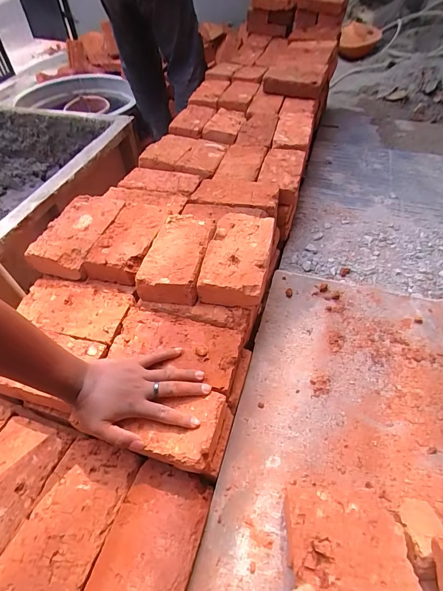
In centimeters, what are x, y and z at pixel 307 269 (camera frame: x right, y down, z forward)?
(20.9, -6.4, 82.6)

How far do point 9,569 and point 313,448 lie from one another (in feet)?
1.338

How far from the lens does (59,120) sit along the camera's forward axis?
1256 mm

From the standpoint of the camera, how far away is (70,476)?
0.461 metres

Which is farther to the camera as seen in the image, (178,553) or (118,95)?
(118,95)

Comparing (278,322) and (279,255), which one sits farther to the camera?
(279,255)

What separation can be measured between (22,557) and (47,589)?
0.048 metres

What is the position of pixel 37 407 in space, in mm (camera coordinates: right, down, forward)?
(-277, 168, 511)

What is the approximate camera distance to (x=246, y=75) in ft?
4.122

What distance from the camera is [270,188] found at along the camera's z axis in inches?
31.66

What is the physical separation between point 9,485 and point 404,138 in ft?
6.524

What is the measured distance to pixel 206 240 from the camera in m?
0.614

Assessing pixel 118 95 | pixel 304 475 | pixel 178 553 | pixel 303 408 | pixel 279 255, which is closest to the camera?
pixel 178 553

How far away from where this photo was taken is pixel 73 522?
1.390ft

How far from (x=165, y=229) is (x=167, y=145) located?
36.7 centimetres

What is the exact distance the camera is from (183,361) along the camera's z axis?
0.518 meters

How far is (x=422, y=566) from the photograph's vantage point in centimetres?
39.0

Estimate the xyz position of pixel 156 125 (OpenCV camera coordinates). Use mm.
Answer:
(-297, -772, 1552)

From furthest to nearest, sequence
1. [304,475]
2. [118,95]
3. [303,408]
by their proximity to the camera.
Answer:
[118,95]
[303,408]
[304,475]

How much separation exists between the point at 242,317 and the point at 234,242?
0.138m

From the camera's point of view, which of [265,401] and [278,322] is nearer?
[265,401]

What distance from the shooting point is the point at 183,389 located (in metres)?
0.470

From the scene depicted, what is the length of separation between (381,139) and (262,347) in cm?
156.5
